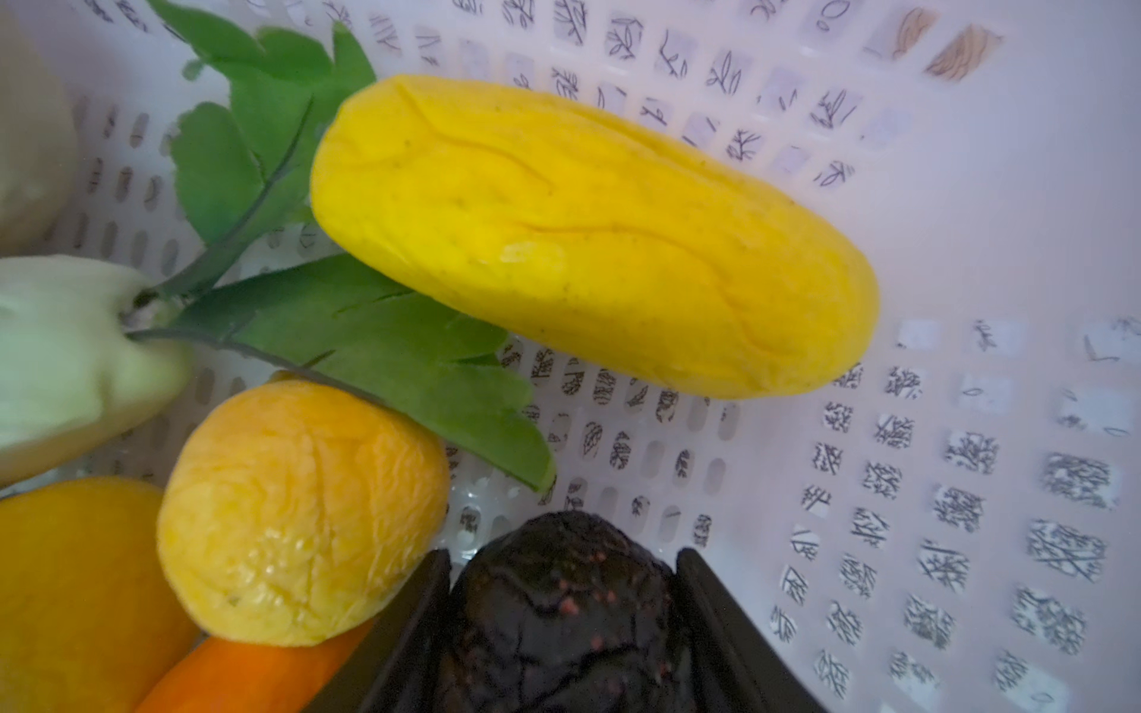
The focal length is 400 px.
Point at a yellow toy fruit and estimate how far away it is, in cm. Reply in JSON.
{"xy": [564, 224], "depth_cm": 7.0}
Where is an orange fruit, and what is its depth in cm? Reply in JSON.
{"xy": [232, 677], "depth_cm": 8.3}
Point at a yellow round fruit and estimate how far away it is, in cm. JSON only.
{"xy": [306, 501], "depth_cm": 7.5}
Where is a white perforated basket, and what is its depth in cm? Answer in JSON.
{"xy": [909, 511], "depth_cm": 8.2}
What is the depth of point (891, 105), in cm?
7.5
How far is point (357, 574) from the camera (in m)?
0.079
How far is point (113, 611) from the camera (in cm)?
8.4
